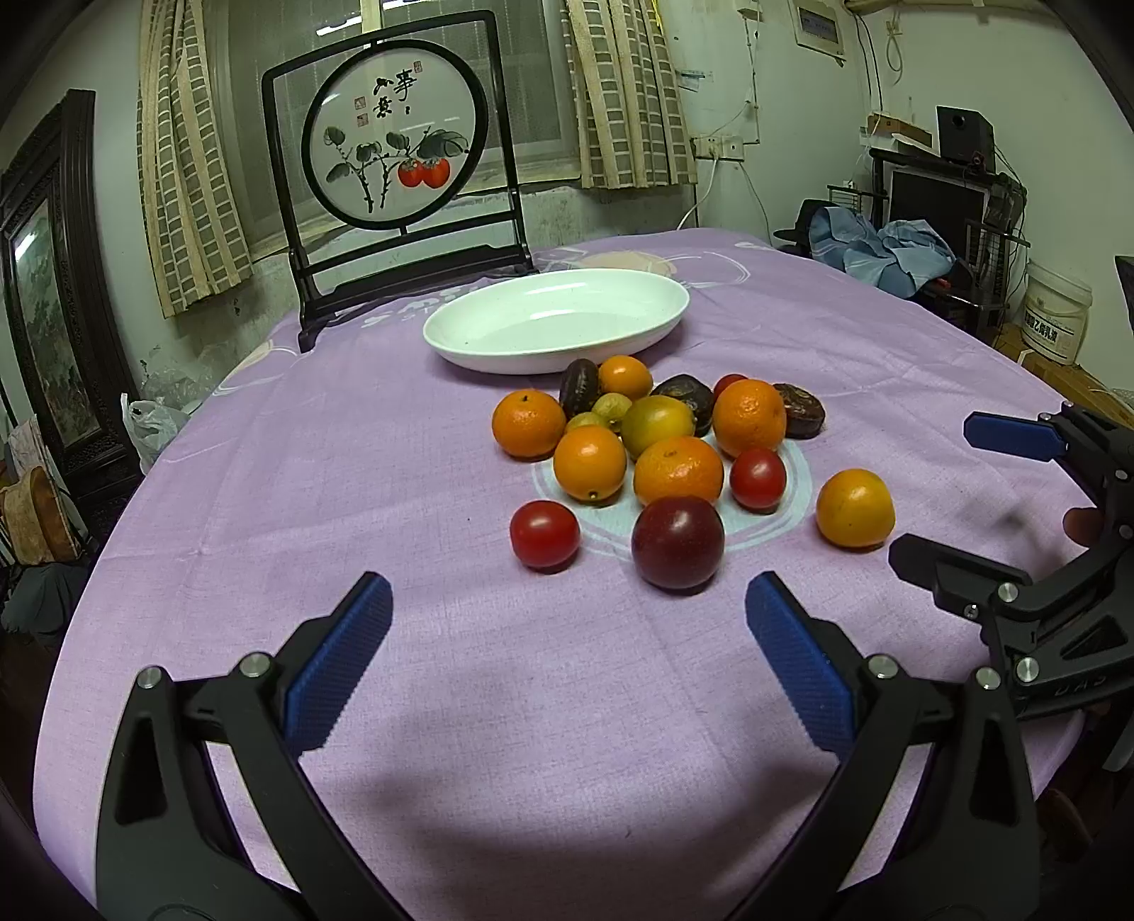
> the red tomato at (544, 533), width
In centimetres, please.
approx. 3.0 centimetres
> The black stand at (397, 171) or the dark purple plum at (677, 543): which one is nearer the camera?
the dark purple plum
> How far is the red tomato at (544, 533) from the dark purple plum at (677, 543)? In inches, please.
approx. 2.2 inches
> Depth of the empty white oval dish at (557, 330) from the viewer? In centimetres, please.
approx. 41.1 centimetres
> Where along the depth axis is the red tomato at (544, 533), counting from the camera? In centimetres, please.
approx. 17.9 centimetres
